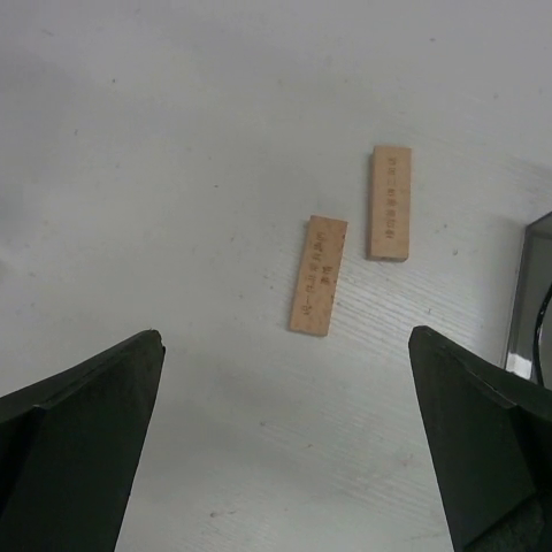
<question>If a tag for the gripper must sit beside it facing away from the short lettered tan block near (392, 161), should it go on the gripper's left or right side?</question>
<answer>Left</answer>
<question>If this photo were cut into a left photo and a right photo, which one, right or left, would the short lettered tan block near (392, 161) mostly be missing from?</question>
<answer>Left</answer>
